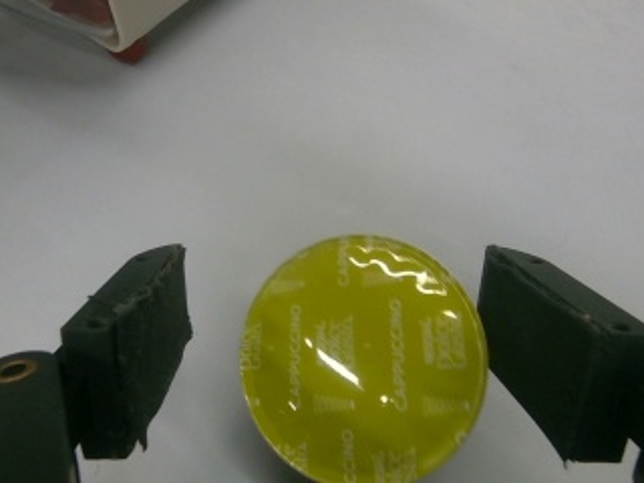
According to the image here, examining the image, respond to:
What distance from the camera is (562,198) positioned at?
169mm

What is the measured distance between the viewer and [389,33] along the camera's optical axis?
0.679 ft

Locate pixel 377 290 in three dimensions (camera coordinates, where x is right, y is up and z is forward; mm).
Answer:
(10, -9, 82)

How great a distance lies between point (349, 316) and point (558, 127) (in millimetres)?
152

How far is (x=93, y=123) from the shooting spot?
0.531 ft

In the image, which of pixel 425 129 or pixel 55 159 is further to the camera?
pixel 425 129

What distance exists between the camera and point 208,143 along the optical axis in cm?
16.3

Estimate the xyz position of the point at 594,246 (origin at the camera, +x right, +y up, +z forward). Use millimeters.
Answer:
(95, -2, 160)

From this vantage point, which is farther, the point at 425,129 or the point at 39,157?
the point at 425,129

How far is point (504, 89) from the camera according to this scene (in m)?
0.195

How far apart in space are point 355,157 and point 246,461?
0.359 ft

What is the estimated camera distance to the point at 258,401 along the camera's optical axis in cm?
9.5

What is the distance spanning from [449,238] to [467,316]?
0.077 metres

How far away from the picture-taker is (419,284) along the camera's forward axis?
82mm

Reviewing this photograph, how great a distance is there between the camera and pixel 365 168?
16.5 centimetres

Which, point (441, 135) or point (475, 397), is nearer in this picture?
point (475, 397)

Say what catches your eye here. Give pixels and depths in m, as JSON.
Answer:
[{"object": "yellow capsule", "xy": [367, 349], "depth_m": 0.088}]

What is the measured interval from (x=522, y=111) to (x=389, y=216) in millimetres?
83
